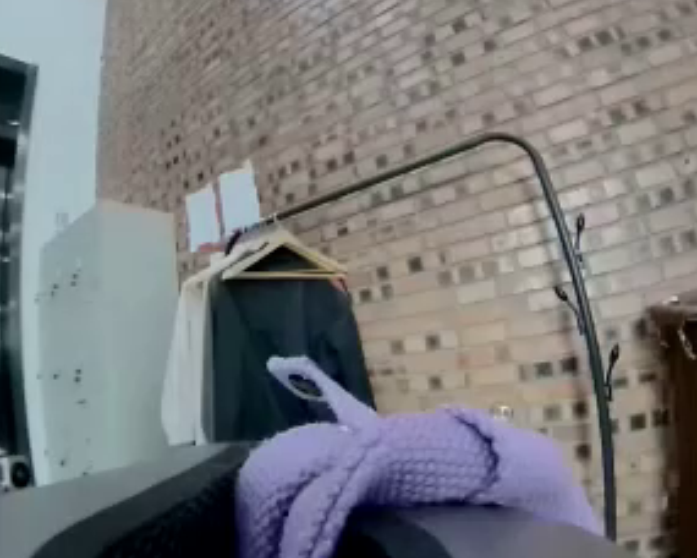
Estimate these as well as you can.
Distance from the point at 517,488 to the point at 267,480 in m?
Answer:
0.062 m
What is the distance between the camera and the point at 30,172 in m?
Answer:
1.881 m
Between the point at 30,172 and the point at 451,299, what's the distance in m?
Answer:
2.693 m
